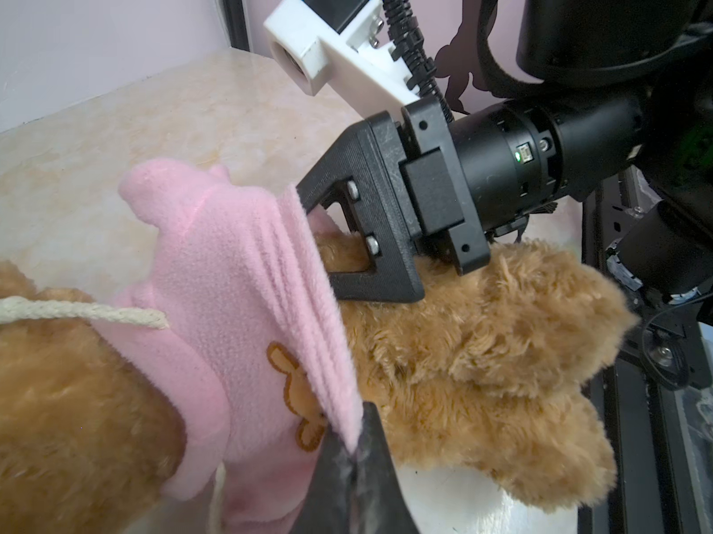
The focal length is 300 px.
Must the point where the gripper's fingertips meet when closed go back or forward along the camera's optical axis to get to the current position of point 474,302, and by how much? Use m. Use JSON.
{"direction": "forward", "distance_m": 0.024}

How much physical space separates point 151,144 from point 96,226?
0.465ft

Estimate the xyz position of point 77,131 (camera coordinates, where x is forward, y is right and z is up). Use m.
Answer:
(0.377, -0.367, 0.167)

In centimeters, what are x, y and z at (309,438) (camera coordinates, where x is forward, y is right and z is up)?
(11.0, -1.7, -5.8)

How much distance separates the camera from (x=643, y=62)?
0.108m

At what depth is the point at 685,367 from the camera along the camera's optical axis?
0.766 ft

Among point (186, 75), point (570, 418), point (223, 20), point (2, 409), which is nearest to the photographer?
point (2, 409)

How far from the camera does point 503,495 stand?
185 mm

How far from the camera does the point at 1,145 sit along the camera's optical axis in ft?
1.136

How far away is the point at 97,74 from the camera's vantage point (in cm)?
47.6

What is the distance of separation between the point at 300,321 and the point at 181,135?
0.409 metres

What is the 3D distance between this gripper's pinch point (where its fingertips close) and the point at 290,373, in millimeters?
27

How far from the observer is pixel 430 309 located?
0.399ft

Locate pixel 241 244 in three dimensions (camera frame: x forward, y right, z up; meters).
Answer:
(0.102, -0.040, 0.008)

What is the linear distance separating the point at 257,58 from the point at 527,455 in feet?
2.311

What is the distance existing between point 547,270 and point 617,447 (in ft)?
0.574

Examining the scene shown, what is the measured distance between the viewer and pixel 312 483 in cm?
6.7

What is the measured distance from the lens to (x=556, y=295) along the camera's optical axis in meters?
0.114

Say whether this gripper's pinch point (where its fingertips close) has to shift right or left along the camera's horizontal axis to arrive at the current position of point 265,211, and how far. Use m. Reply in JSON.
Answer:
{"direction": "left", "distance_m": 0.030}

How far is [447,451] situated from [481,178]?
0.353 ft

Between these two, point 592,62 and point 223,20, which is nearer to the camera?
point 592,62

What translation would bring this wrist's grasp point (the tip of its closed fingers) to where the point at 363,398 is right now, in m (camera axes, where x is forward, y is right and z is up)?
(0.027, 0.005, -0.003)

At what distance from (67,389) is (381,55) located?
0.177 metres

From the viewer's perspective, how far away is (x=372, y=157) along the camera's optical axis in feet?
0.346

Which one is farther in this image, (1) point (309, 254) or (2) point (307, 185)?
(2) point (307, 185)

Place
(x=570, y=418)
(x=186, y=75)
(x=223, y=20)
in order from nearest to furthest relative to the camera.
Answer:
1. (x=570, y=418)
2. (x=186, y=75)
3. (x=223, y=20)
